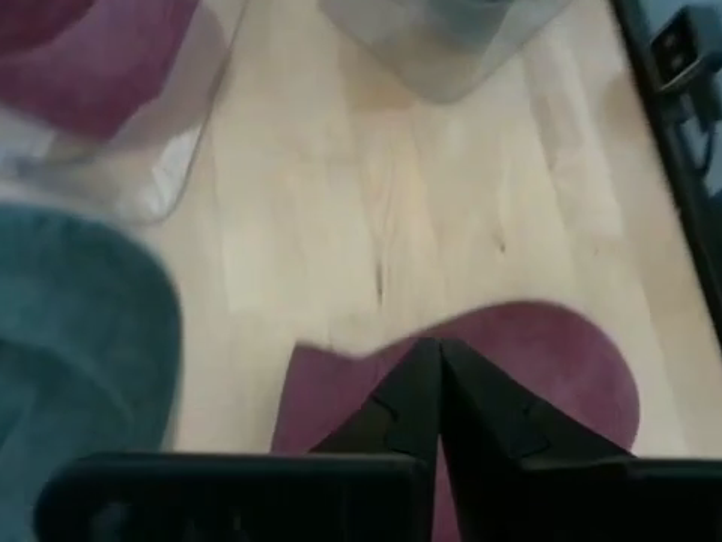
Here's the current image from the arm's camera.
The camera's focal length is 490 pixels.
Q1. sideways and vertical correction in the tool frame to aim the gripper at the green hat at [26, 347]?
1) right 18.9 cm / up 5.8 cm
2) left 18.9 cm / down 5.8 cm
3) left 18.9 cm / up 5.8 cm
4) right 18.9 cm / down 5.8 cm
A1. 2

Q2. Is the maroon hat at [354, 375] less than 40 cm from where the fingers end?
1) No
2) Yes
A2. 2

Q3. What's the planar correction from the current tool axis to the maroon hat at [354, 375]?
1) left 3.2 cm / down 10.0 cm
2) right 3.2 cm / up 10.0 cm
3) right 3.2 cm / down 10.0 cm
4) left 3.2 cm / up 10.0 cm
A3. 1

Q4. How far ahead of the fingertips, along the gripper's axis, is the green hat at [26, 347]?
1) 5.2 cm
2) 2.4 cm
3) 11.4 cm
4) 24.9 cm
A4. 3

